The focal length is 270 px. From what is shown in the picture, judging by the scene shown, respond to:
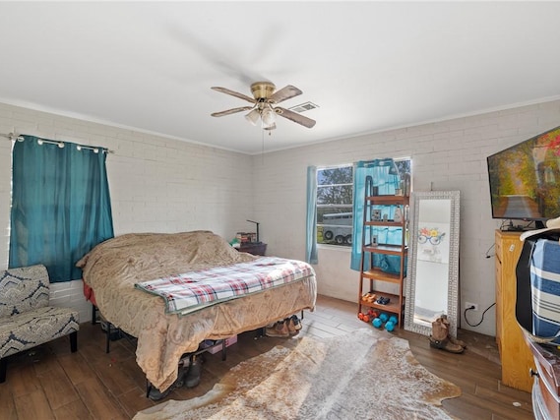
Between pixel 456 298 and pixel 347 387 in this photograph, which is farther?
pixel 456 298

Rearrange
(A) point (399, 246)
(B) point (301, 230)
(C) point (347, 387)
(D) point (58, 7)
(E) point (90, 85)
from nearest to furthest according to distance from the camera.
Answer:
(D) point (58, 7) → (C) point (347, 387) → (E) point (90, 85) → (A) point (399, 246) → (B) point (301, 230)

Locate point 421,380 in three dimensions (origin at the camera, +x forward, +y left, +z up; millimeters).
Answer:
(2145, -1172, -1403)

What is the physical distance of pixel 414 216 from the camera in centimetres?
323

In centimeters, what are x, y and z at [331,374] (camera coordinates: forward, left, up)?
(228, -45, -141)

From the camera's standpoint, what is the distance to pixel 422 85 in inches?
91.6

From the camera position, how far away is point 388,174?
11.8 feet

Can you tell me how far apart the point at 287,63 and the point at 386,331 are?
9.75ft

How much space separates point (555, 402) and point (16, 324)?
3.52 meters

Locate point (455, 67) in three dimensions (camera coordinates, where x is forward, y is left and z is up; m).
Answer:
(2.02, -1.37, 1.11)

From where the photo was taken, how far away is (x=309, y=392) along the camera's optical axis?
6.71 ft

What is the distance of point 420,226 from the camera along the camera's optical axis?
3.19 m

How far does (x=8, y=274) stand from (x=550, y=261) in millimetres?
4004

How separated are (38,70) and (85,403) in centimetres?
261

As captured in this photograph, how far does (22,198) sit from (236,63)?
2783mm

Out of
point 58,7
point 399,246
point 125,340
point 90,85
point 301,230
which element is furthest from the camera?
point 301,230

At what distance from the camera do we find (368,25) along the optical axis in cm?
158

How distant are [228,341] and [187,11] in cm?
269

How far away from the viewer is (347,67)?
206 centimetres

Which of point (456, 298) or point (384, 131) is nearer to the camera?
point (456, 298)

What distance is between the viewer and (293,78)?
7.35 ft

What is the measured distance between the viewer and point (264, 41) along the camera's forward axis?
1.77m

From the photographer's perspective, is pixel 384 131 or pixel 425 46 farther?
pixel 384 131
